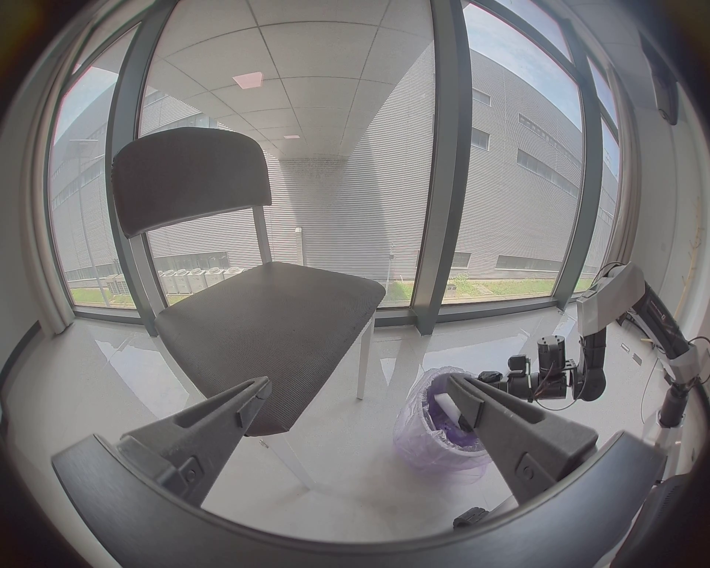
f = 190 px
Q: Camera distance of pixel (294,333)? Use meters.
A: 0.262 m
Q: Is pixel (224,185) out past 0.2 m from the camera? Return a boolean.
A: True
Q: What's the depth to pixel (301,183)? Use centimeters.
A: 69.1 cm
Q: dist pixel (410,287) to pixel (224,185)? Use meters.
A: 0.886 m
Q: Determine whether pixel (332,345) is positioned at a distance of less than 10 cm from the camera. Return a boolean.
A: False
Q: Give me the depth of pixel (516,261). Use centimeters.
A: 98.4 cm
